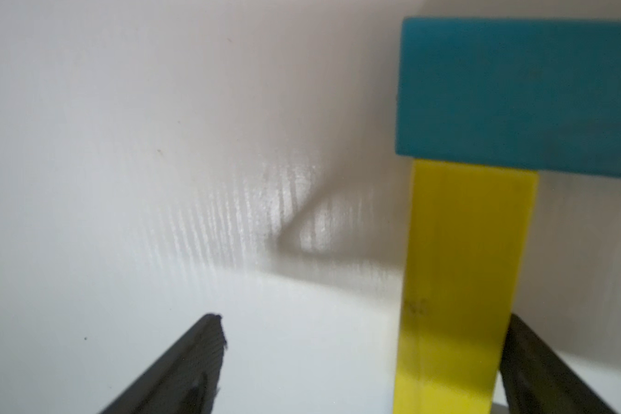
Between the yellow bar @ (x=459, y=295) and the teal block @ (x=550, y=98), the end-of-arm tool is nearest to the yellow bar.
